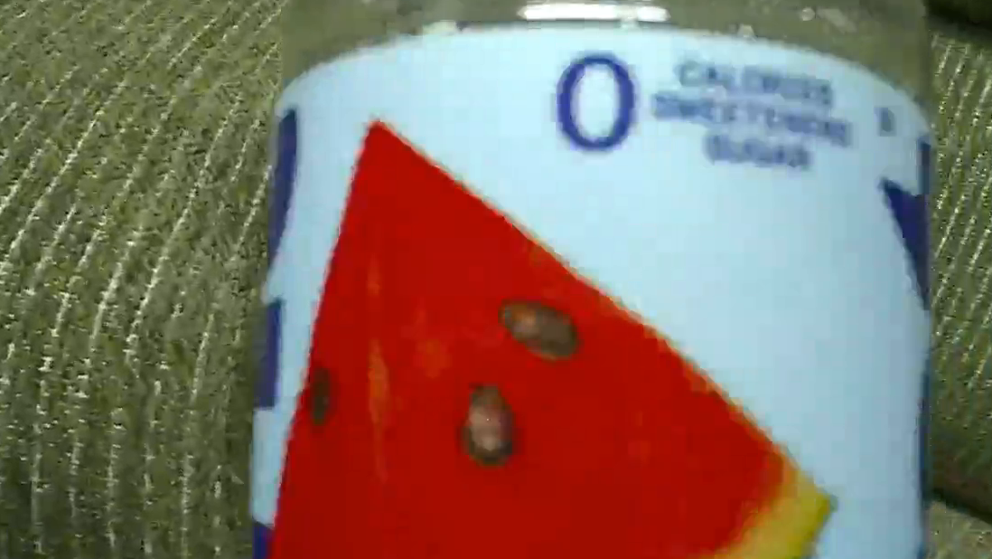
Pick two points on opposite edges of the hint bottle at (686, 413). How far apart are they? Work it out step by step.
True size ≈ 5.8 cm
Edge pixels: (257, 399), (920, 421)
Size in pixels = √((920 - 257)² + (421 - 399)²) = 663 px
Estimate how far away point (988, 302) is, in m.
0.371
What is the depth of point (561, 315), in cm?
6.3
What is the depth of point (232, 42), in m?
0.279
